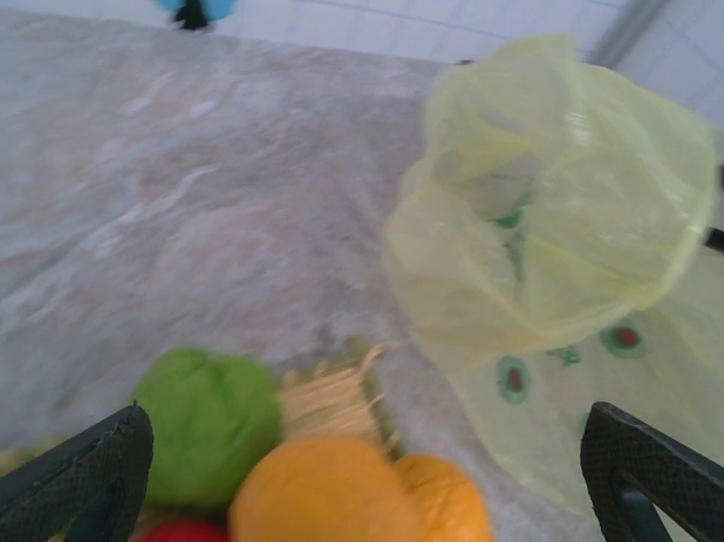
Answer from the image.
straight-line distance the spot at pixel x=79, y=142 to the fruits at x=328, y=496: 31.2 cm
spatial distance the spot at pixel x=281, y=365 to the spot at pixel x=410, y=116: 33.2 cm
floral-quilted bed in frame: N
